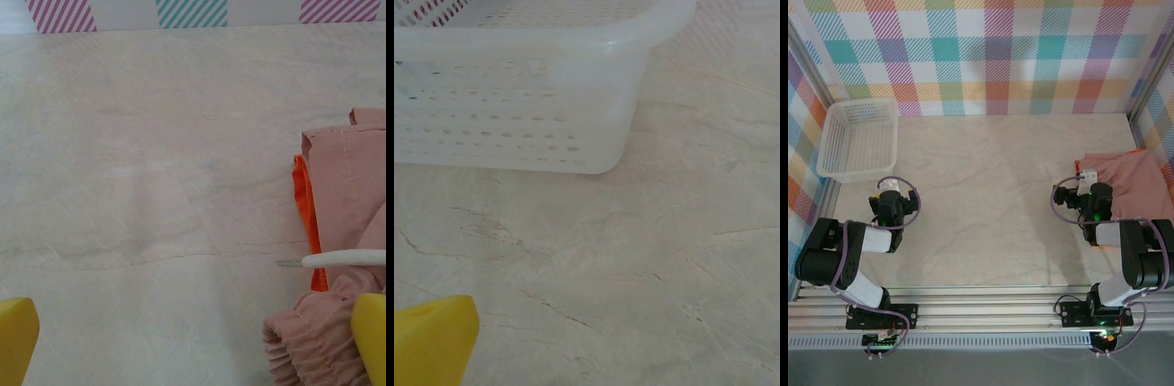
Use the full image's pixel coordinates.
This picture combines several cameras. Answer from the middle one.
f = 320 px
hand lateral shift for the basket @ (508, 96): 4.8cm left
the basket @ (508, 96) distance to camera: 12.1cm
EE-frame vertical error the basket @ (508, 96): 5.3cm up
